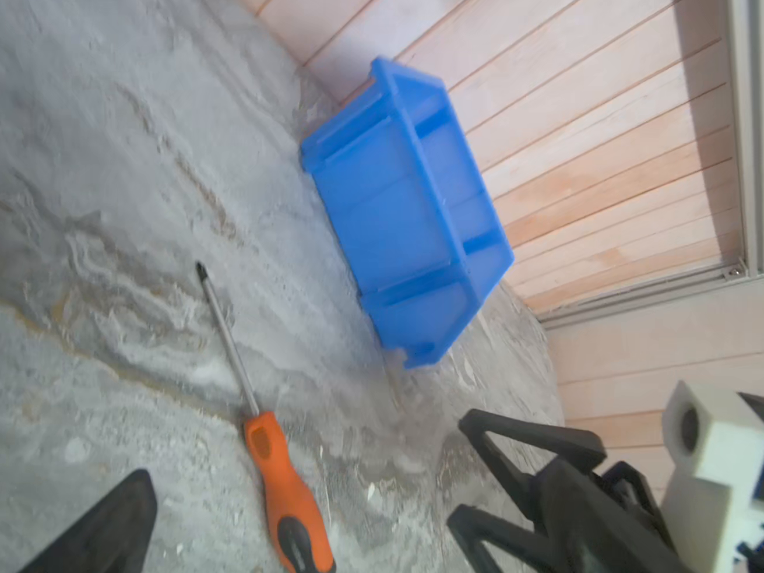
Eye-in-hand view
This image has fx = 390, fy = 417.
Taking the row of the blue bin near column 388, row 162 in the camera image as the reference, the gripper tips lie below it.
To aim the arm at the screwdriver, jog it 3 cm to the left and 13 cm down.
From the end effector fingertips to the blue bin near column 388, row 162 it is 27 cm.
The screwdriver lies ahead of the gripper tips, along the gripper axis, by 8 cm.
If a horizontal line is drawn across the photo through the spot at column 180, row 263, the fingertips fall below it.
